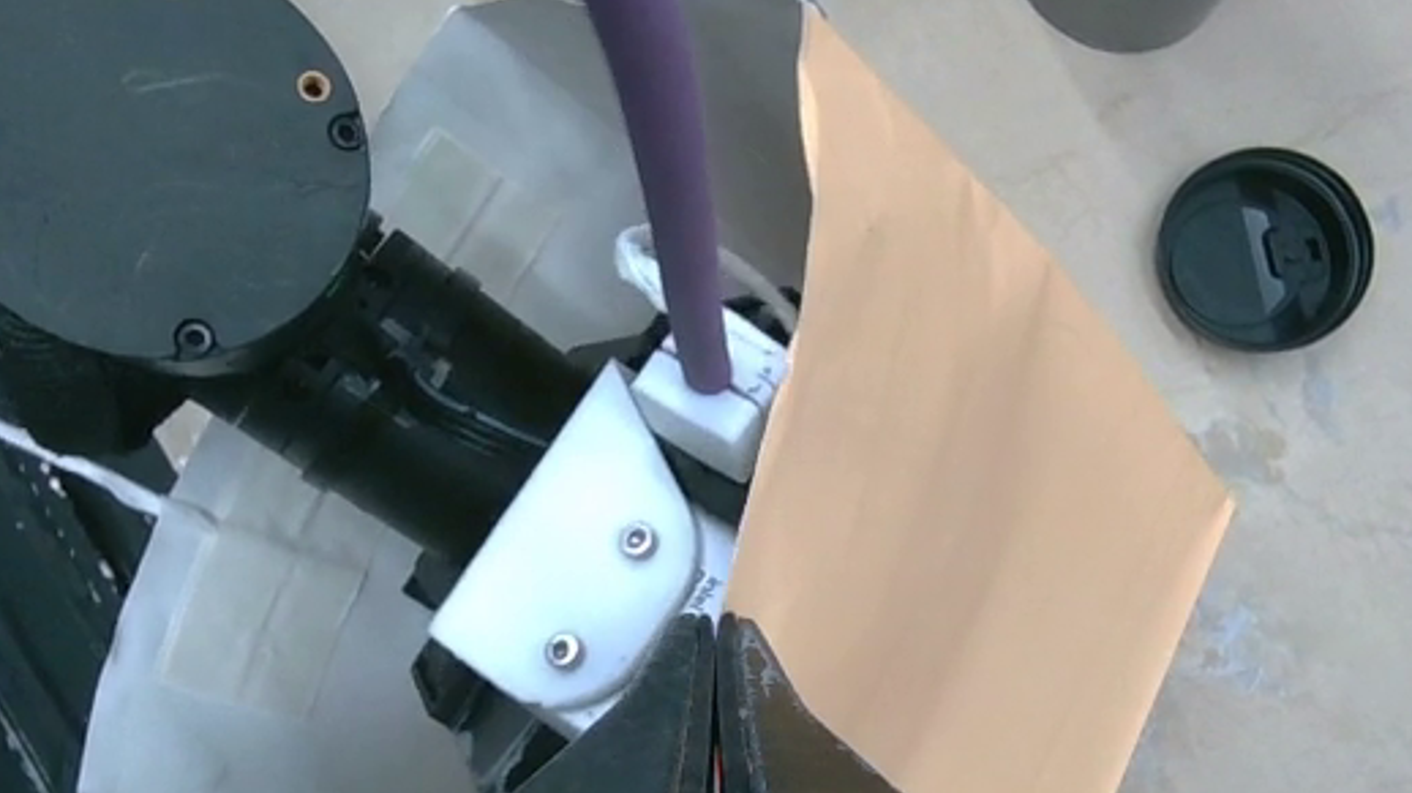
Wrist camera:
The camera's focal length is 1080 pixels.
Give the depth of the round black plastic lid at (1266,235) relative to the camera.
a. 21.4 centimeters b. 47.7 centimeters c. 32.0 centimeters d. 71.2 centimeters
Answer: b
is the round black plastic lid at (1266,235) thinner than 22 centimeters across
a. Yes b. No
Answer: a
